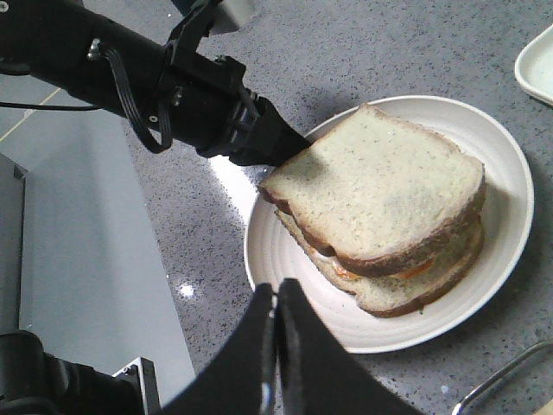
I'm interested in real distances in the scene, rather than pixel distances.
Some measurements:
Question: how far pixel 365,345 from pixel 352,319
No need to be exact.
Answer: 1 inch

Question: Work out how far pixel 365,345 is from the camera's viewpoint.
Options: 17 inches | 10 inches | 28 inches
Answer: 10 inches

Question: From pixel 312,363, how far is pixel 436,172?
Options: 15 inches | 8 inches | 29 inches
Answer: 8 inches

